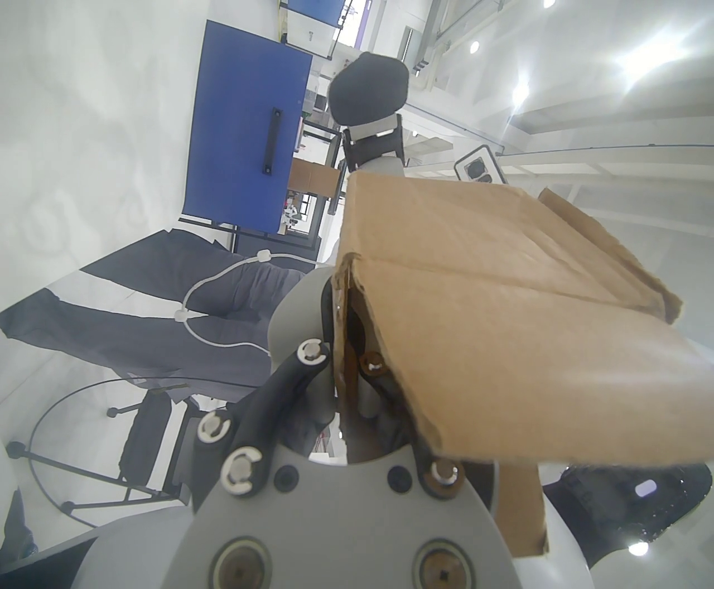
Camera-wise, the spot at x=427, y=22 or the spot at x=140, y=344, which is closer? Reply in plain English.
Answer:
Between the spot at x=427, y=22 and the spot at x=140, y=344, the one closer to the camera is the spot at x=140, y=344.
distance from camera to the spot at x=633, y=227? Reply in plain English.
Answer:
The spot at x=633, y=227 lies at roughly 3.67 m from the camera.
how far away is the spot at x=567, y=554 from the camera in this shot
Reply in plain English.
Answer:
The camera is separated from the spot at x=567, y=554 by 0.29 m.
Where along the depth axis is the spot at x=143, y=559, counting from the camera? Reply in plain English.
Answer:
The distance between the lens and the spot at x=143, y=559 is 0.26 m.
